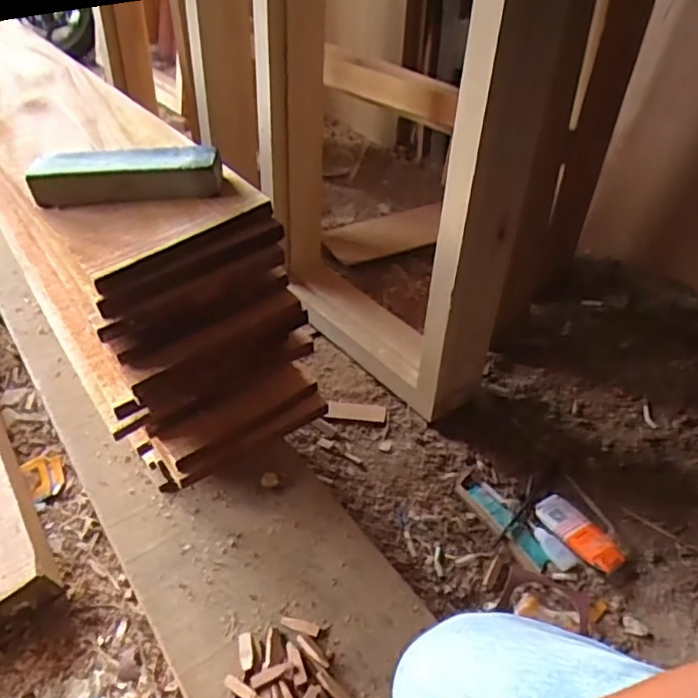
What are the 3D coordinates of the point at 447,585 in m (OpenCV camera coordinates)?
(0.129, 0.308, 0.781)

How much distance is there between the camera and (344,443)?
0.940 metres

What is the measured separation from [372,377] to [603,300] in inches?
19.73

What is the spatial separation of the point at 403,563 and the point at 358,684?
17.4 cm

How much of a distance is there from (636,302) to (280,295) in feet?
2.671

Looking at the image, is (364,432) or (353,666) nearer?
(353,666)

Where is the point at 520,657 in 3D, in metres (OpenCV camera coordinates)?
(0.118, 0.211, 0.411)

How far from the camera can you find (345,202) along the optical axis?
4.595ft

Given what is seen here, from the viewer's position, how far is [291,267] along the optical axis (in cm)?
115.9

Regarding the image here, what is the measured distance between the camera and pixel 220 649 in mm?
687

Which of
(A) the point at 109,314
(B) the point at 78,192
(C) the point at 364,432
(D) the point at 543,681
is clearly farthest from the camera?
(C) the point at 364,432

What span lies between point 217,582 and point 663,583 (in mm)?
574

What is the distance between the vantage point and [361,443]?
0.941m

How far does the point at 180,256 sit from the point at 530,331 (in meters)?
0.719

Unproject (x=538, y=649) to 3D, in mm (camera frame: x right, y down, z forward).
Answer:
(131, 208, 416)

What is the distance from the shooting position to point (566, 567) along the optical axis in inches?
31.36

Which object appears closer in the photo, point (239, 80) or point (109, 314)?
point (109, 314)

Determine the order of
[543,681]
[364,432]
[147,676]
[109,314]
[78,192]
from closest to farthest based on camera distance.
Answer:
[543,681] < [109,314] < [78,192] < [147,676] < [364,432]

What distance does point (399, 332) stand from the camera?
3.455 ft

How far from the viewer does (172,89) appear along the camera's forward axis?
5.654 feet

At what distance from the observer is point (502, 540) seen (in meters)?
0.822

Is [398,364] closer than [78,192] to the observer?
No

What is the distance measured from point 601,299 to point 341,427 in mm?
594
